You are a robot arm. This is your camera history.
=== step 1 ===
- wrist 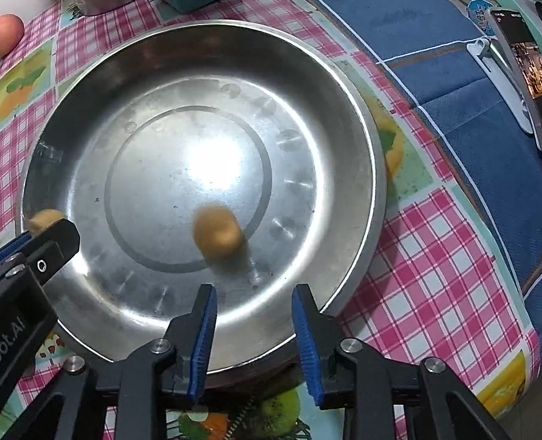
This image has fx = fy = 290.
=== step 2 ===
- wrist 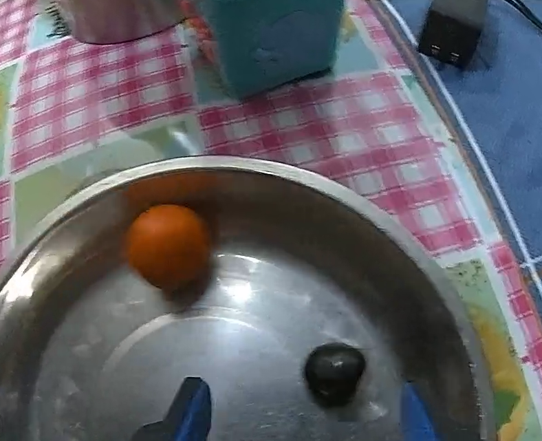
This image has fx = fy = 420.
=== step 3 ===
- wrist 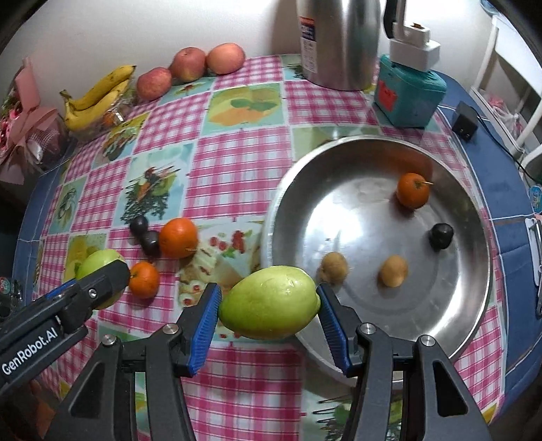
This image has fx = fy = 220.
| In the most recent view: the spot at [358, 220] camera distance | 194 mm |
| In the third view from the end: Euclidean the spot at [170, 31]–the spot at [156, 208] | 132 mm |
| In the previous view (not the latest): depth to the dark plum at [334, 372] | 154 mm |
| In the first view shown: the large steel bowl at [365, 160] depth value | 142 mm |
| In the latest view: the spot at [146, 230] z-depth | 214 mm |
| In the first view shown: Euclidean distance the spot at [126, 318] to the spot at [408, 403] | 153 mm |
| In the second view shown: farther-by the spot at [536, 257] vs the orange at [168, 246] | 26 mm |
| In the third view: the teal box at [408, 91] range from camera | 180 mm |
